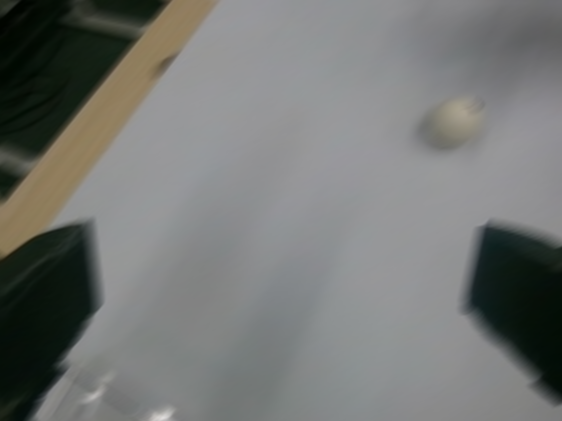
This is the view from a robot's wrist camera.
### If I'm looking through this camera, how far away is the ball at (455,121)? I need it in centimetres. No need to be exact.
33 centimetres

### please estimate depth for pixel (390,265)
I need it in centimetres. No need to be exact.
32 centimetres

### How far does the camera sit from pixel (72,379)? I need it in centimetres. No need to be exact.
30 centimetres

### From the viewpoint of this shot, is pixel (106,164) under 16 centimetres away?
nope

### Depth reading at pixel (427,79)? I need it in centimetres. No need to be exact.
40 centimetres

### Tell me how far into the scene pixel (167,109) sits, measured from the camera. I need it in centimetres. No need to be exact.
43 centimetres

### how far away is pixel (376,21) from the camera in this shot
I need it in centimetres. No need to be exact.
45 centimetres

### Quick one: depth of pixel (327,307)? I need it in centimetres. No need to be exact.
31 centimetres

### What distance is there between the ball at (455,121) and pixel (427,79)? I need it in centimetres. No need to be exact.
9 centimetres

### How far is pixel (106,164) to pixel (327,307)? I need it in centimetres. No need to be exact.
28 centimetres

